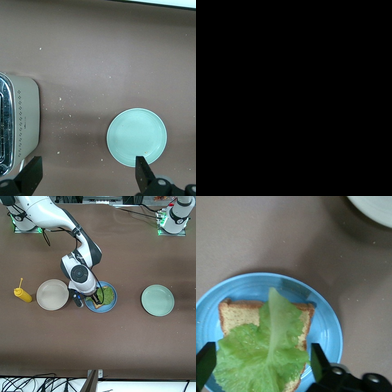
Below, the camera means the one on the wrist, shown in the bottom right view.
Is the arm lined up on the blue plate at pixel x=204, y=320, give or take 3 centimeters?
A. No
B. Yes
A.
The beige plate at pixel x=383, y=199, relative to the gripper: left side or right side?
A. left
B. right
B.
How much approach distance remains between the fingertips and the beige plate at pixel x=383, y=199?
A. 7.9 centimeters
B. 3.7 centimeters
B.
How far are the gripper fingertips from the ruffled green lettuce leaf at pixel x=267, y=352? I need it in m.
0.013 meters
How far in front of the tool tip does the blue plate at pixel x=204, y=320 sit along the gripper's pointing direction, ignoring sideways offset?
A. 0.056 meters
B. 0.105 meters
A.
